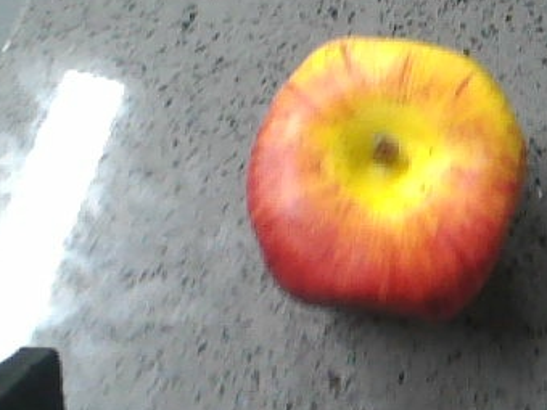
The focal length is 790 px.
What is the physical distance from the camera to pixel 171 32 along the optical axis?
0.867 feet

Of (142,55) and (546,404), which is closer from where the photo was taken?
(546,404)

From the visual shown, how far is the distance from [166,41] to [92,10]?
0.089 feet

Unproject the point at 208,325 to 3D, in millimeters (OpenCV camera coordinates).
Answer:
(-19, 35, 236)

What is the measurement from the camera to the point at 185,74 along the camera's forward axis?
25.9 centimetres

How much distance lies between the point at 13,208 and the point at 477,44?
0.504 ft

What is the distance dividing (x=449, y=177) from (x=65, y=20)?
0.505ft

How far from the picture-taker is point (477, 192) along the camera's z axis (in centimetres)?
17.1

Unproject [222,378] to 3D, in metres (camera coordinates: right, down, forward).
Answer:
(-0.014, 0.050, 0.231)

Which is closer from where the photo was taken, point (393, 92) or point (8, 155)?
point (393, 92)

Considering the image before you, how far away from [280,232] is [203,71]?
100 millimetres

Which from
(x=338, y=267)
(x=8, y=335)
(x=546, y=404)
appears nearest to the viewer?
(x=338, y=267)

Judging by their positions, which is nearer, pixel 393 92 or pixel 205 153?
pixel 393 92

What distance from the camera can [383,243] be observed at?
0.17 m

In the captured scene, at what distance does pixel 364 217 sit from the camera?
0.17 metres

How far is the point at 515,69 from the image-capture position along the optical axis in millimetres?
248

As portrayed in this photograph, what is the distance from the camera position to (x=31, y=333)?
0.24 meters

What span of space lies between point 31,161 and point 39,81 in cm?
2.7

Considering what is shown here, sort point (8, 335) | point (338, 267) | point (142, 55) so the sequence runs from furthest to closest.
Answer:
point (142, 55), point (8, 335), point (338, 267)

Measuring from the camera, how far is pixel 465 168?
17.2cm

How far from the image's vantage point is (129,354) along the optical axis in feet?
0.77

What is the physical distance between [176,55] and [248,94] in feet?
0.09

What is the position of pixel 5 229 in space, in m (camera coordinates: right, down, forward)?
(-0.080, 0.007, 0.251)
